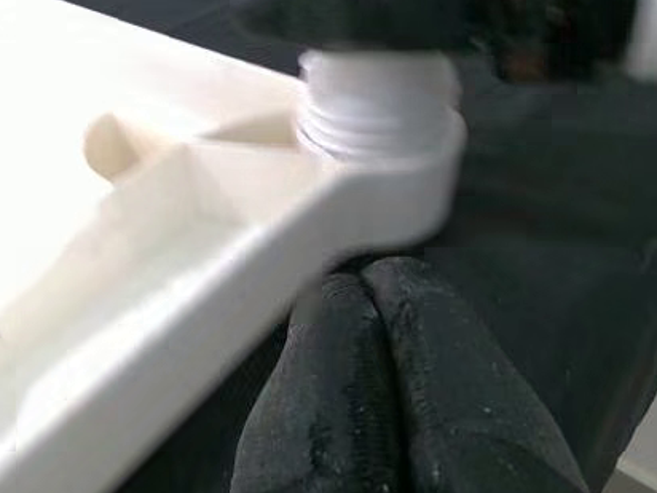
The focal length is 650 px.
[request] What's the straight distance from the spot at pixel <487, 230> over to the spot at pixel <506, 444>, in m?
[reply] 0.186 m
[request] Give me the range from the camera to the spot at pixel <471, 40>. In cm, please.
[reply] 15.7 cm
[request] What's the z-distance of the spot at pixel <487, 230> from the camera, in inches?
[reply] 9.5 in
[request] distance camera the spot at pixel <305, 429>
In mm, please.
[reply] 64 mm
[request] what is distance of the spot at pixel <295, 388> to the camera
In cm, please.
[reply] 6.9 cm
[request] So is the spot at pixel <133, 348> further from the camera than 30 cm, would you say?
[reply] Nope
